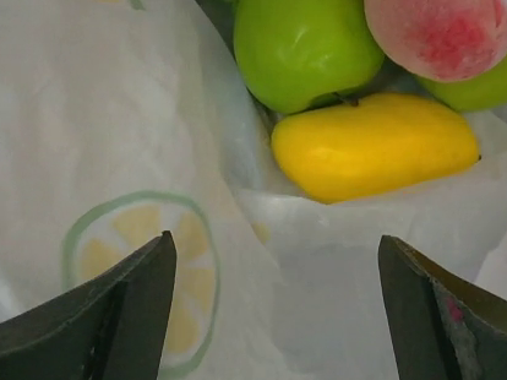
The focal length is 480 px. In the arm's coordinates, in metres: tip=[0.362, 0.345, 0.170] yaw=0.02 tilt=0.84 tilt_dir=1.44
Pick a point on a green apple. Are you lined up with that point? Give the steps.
Green apple: at (307, 31)
Where the gripper would land if lowered straight down: (247, 217)
Offset right in the image ≈ 0.029 m
Offset up in the image ≈ 0.091 m
Image right, in the arm's axes = (cos(yaw), sin(yaw)) = (cos(0.02), sin(0.02)) = (1.000, 0.020)
Image up, in the arm's axes = (-sin(yaw), cos(yaw)) = (-0.020, 1.000)
Move = offset right × image right + offset up × image up = 0.029 × (1.000, 0.020) + 0.091 × (-0.020, 1.000) = (0.027, 0.092) m
New position = tip + move = (0.362, 0.345) + (0.027, 0.092) = (0.389, 0.437) m
Distance to move = √(0.027² + 0.092²) = 0.096 m
Lined up (within 0.02 m)? 0.096 ≥ 0.02, so no
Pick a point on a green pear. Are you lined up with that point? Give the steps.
Green pear: at (501, 76)
Where the gripper would land if lowered straight down: (247, 217)
Offset right in the image ≈ 0.136 m
Offset up in the image ≈ 0.073 m
Image right, in the arm's axes = (cos(yaw), sin(yaw)) = (cos(0.02), sin(0.02)) = (1.000, 0.020)
Image up, in the arm's axes = (-sin(yaw), cos(yaw)) = (-0.020, 1.000)
Move = offset right × image right + offset up × image up = 0.136 × (1.000, 0.020) + 0.073 × (-0.020, 1.000) = (0.135, 0.076) m
New position = tip + move = (0.362, 0.345) + (0.135, 0.076) = (0.497, 0.421) m
Distance to move = √(0.135² + 0.076²) = 0.155 m
Lined up (within 0.02 m)? 0.155 ≥ 0.02, so no
